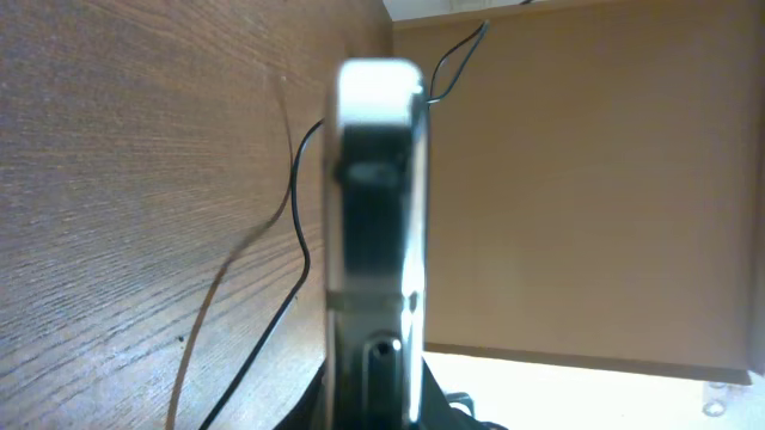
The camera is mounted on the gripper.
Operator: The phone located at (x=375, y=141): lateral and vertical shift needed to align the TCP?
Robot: left: 0.0 cm / up: 5.7 cm
